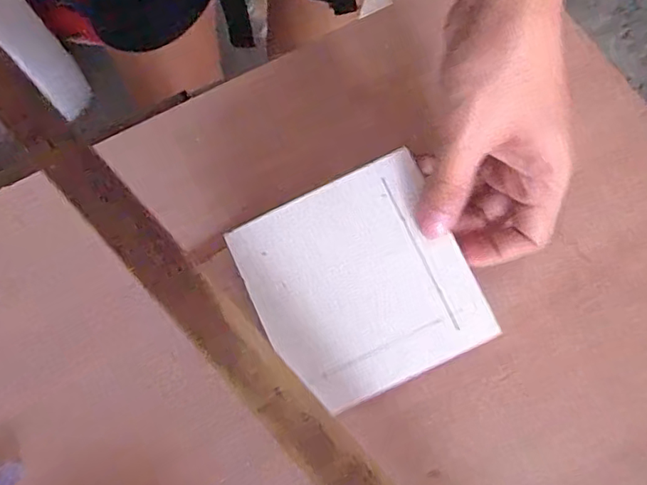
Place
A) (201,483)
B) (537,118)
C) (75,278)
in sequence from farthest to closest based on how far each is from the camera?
1. (75,278)
2. (201,483)
3. (537,118)

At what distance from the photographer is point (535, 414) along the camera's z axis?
29.7 centimetres

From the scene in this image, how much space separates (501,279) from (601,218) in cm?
7.4

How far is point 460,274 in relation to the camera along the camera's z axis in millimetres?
280

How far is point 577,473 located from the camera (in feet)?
0.936

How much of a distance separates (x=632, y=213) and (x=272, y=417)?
24.8 cm

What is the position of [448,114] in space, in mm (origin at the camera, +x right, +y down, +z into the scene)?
(59, -60, 252)

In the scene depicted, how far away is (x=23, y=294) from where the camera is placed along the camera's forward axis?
1.098 feet

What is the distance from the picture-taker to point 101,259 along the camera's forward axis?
334 millimetres

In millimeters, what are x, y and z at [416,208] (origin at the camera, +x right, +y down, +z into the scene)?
(50, -18, 286)

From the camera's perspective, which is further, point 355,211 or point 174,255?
point 355,211

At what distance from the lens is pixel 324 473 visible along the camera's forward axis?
0.771ft

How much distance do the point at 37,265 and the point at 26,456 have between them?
109mm

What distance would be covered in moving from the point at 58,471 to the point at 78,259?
0.119m

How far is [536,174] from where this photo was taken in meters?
0.256

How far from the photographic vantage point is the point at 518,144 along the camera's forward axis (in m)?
0.246

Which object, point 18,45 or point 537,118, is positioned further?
point 18,45

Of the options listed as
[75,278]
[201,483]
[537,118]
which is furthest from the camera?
[75,278]

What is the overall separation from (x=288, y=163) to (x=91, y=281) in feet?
0.462

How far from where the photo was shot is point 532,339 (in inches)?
12.10

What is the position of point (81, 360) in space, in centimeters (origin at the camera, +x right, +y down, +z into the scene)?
(-13.9, 6.8, 32.0)

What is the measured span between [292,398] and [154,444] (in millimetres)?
105

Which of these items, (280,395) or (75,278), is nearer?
(280,395)
